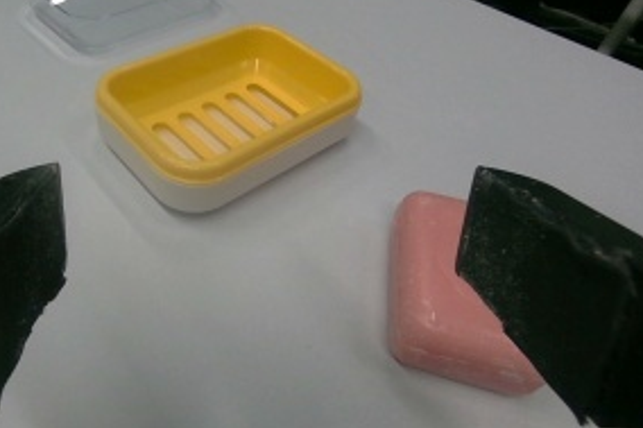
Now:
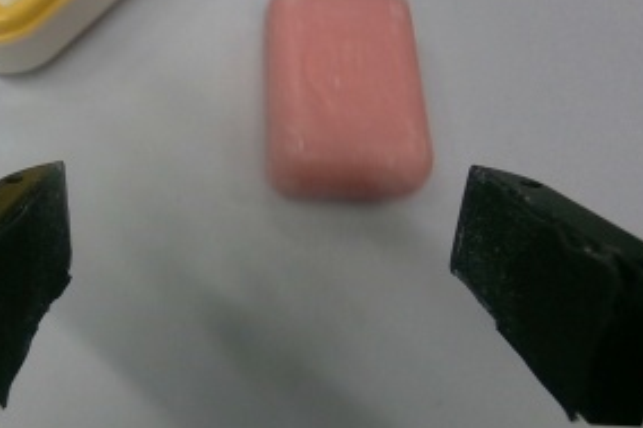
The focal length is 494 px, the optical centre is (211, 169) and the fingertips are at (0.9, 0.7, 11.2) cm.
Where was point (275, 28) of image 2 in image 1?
[408, 220]
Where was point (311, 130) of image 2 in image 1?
[442, 306]
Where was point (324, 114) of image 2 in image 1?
[453, 296]
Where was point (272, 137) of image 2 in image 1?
[402, 306]
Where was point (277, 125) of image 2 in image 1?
[409, 296]
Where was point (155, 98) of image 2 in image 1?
[294, 258]
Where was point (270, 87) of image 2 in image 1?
[402, 266]
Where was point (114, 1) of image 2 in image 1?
[271, 179]
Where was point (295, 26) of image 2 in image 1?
[428, 221]
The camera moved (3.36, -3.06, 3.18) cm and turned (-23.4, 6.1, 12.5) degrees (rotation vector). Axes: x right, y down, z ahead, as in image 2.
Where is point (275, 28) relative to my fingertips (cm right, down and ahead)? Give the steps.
Same point in image 1: (408, 220)
Lens distortion: small
Without the rotation = (408, 220) rotated by (23.4, -6.1, -12.5) degrees = (343, -24)
Disparity in x = 343 − 275 = 68 px
Pixels from centre = 343 − 211 = 132 px
Depth = (focal length × move right − pixels from centre × move ahead) ÷ disparity = (494 × 3.36 − 132 × 3.18) ÷ 68 = (1659.84 − 419.76) ÷ 68 = 1240.08 ÷ 68 = 18.2 cm
Right of the camera = (x − centre x) × depth ÷ focal length = (275 − 211) × 18.2 ÷ 494 = 2.4 cm
Down from the camera = (y − centre y) × depth ÷ focal length = (28 − 169) × 18.2 ÷ 494 = -5.2 cm
Offset = (right, down, depth) − fingertips = (2.4, -5.2, 18.2) − (0.9, 0.7, 11.2) = (1.5, -5.9, 7.0) cm
Is that point where the fingertips would close? no
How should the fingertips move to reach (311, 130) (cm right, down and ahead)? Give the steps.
Same point in image 1: (442, 306)
Lens distortion: small
Without the rotation = (442, 306) rotated by (23.4, -6.1, -12.5) degrees = (380, 55)
Disparity in y = 55 − 130 = -75 px
Pixels from centre = 55 − 169 = -114 px
Depth = (focal length × move down − pixels from centre × move ahead) ÷ disparity = (494 × (-3.06) − (-114) × 3.18) ÷ (-75) = (-1511.64 − (-362.52)) ÷ (-75) = -1149.12 ÷ (-75) = 15.3 cm
Right of the camera = (x − centre x) × depth ÷ focal length = (311 − 211) × 15.3 ÷ 494 = 3.1 cm
Down from the camera = (y − centre y) × depth ÷ focal length = (130 − 169) × 15.3 ÷ 494 = -1.2 cm
Offset = (right, down, depth) − fingertips = (3.1, -1.2, 15.3) − (0.9, 0.7, 11.2) = (2.2, -1.9, 4.1) cm
Is that point where the fingertips would close? no
